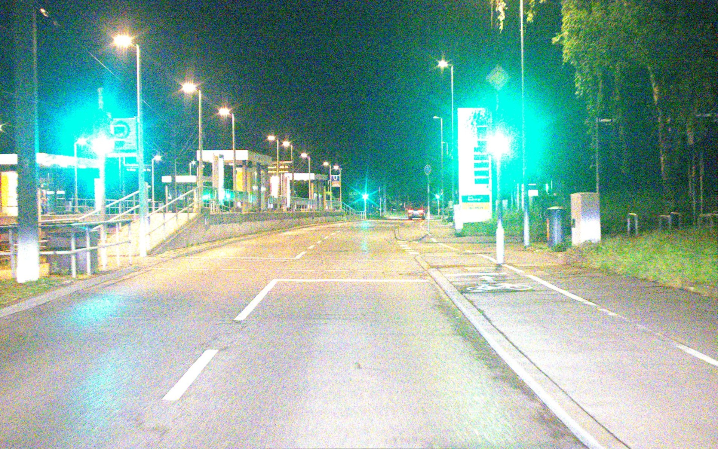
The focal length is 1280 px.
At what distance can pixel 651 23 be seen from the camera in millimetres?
32479

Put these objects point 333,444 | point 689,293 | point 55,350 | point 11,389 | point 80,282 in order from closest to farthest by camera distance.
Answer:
point 333,444
point 11,389
point 55,350
point 689,293
point 80,282

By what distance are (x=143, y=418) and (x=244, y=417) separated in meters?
0.66

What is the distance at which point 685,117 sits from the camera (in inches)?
1390

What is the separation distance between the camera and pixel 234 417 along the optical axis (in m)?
8.58

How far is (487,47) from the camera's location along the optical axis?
4832 centimetres

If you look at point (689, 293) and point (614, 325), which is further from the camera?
point (689, 293)

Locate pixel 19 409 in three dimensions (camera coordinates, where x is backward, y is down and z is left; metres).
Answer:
(-8.72, 1.28, 2.29)

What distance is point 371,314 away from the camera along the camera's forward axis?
1573 cm

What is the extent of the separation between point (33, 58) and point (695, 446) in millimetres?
14747

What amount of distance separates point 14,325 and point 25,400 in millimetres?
5303

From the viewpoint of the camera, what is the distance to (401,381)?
10.2m

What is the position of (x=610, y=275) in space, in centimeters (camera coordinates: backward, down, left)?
(-2076, 90, -412)

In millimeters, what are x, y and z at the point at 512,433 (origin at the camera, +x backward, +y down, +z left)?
(-8294, 1370, -1007)

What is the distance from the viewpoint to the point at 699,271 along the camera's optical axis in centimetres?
1773

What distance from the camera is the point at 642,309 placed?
1514 cm

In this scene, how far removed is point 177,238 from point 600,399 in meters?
25.3

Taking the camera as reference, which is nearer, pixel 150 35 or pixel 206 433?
pixel 206 433

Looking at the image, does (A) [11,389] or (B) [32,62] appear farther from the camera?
(B) [32,62]

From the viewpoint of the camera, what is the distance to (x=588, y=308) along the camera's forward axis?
15517 millimetres

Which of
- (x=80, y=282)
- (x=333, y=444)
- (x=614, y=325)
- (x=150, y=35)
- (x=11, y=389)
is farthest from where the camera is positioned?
(x=150, y=35)

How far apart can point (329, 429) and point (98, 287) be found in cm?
1200

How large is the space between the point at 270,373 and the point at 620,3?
2478 centimetres
